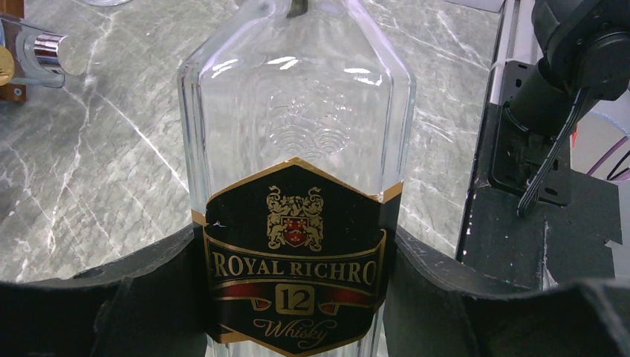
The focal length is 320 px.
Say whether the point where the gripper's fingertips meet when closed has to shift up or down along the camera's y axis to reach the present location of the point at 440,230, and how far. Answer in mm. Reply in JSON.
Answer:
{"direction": "down", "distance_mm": 25}

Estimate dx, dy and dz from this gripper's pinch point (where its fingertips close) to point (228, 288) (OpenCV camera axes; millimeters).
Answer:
(-20, 15, -52)

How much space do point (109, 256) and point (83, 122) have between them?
166mm

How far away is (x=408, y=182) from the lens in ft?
0.990

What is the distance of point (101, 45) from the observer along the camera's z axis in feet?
1.344

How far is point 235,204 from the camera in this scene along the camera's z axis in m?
0.087

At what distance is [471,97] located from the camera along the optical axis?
370 millimetres

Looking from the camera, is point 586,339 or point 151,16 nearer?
point 586,339

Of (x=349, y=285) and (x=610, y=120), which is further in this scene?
(x=610, y=120)

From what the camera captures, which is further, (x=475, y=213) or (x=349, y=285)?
(x=475, y=213)

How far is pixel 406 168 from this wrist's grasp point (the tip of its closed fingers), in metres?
0.190

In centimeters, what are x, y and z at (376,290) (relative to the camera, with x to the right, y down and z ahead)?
(1.9, 3.4, 10.0)

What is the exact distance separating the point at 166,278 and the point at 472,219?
26.6cm

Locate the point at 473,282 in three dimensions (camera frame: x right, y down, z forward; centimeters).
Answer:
(3.5, 2.2, 7.0)

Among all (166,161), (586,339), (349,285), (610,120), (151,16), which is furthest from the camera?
(151,16)

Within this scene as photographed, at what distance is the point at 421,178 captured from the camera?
305 millimetres

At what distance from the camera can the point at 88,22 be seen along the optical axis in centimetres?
43.8

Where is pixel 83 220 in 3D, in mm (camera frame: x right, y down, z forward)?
(-198, 34, 272)

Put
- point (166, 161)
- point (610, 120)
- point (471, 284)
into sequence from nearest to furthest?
point (471, 284), point (166, 161), point (610, 120)

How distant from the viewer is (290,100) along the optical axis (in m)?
0.079

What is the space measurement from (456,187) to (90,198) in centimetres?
33.4

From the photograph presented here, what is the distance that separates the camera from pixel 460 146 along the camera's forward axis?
0.328 metres

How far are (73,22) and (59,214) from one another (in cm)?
31.5

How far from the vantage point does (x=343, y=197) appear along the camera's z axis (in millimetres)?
85

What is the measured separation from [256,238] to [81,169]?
0.296 m

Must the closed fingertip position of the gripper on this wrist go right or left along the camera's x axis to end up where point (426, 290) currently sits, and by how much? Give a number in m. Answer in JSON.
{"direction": "right", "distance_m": 0.032}

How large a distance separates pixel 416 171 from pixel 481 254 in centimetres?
9.2
